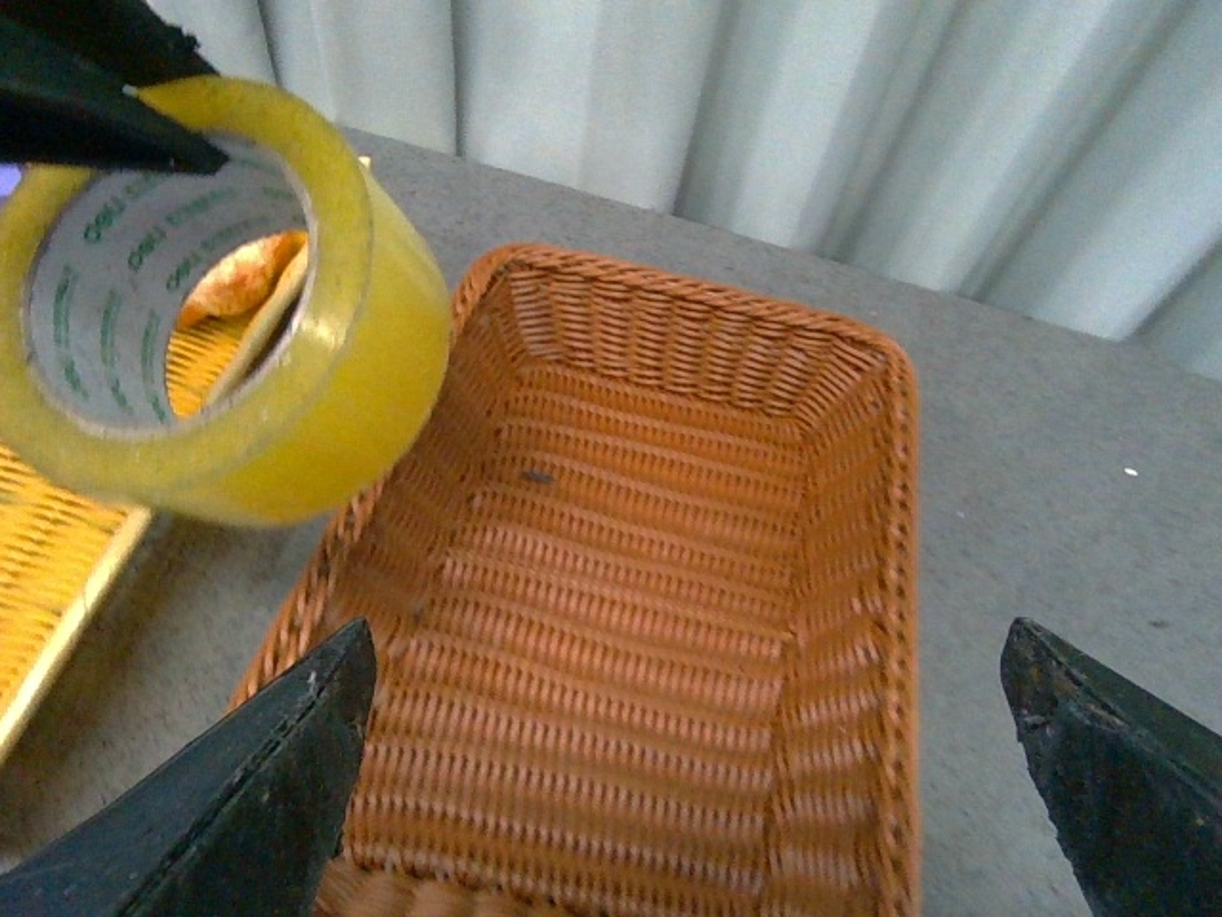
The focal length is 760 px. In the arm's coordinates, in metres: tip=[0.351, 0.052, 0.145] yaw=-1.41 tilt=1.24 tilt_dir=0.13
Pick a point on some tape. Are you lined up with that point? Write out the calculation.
Tape: at (104, 253)
Spot straight below the gripper: below the picture
Error right in the picture ≈ -0.144 m
Error up in the picture ≈ 0.128 m
Picture right, in the arm's axes = (cos(yaw), sin(yaw)) = (cos(-1.41), sin(-1.41)) = (0.160, -0.987)
Picture up, in the arm's axes = (-sin(yaw), cos(yaw)) = (0.987, 0.160)
Move = error right × picture right + error up × picture up = -0.144 × (0.160, -0.987) + 0.128 × (0.987, 0.160) = (0.103, 0.163) m
Goal = tip + move = (0.351, 0.052) + (0.103, 0.163) = (0.454, 0.215) m
Distance to move = √(0.103² + 0.163²) = 0.193 m
Lined up (within 0.02 m)? 0.193 ≥ 0.02, so no
